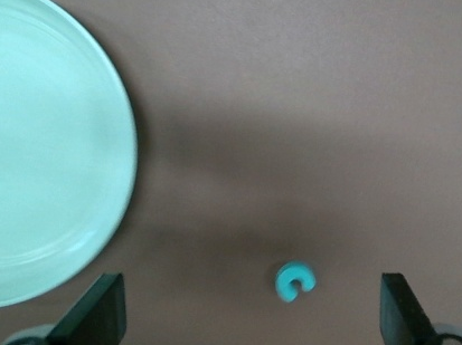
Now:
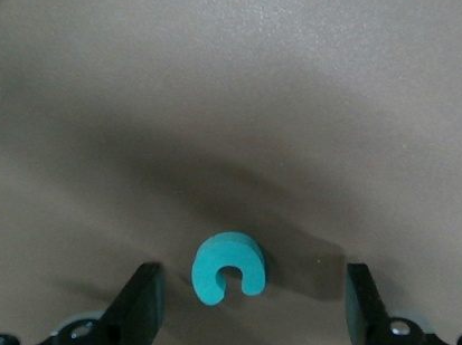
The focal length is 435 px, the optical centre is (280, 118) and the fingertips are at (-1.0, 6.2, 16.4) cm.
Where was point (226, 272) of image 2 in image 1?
[293, 283]
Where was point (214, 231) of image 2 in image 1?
[283, 263]
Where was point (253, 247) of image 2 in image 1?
[305, 266]
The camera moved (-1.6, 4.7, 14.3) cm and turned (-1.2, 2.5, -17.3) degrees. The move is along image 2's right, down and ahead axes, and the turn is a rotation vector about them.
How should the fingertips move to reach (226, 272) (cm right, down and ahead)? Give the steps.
Match in image 1: (293, 283)
Lens distortion: small
With the camera's turn undone = (293, 283) rotated by (1.2, -2.5, 17.3) degrees = (226, 267)
Parallax in y = 267 - 272 = -5 px, too small to triangulate
Depth by eye: about 15.5 cm
Right of the camera = (x - centre x) * depth / focal length = (226 - 280) * 15.5 / 435 = -1.9 cm
Down from the camera = (y - centre y) * depth / focal length = (272 - 118) * 15.5 / 435 = 5.5 cm
Offset = (right, down, depth) - fingertips = (-1.9, 5.5, 15.5) - (-1.0, 6.2, 16.4) = (-0.9, -0.7, -0.9) cm
Between the fingers? yes
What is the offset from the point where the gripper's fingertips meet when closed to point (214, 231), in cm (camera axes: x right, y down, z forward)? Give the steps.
Match in image 1: (283, 263)
Lens distortion: small
With the camera's turn undone = (283, 263) rotated by (1.2, -2.5, 17.3) degrees = (223, 245)
Parallax in y = 245 - 231 = 14 px
Pixels from centre = 245 - 118 = 127 px
Depth = (focal length * move down - pixels from centre * move ahead) / parallax = (435 * 4.7 - 127 * 14.3) / 14 = (2044.5 - 1816.1) / 14 = 228.4 / 14 = 16.3 cm
Right of the camera = (x - centre x) * depth / focal length = (214 - 280) * 16.3 / 435 = -2.5 cm
Down from the camera = (y - centre y) * depth / focal length = (231 - 118) * 16.3 / 435 = 4.2 cm
Offset = (right, down, depth) - fingertips = (-2.5, 4.2, 16.3) - (-1.0, 6.2, 16.4) = (-1.5, -2.0, -0.1) cm
Between the fingers? no
